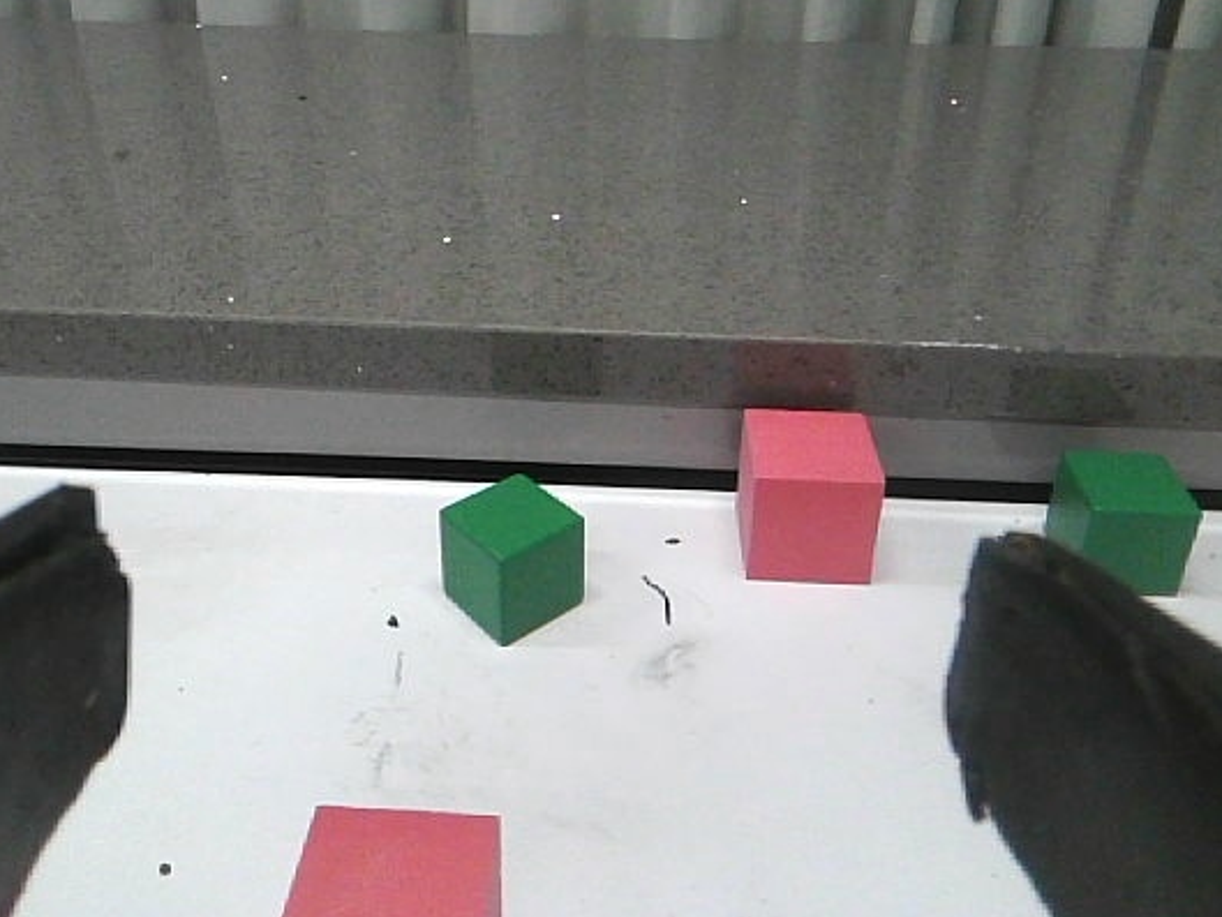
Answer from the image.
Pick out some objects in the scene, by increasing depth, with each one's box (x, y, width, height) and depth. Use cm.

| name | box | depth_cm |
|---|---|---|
| green cube | [441, 476, 143, 168] | 48.8 |
| red cube | [737, 409, 148, 175] | 51.6 |
| green cube | [1046, 450, 155, 146] | 51.8 |

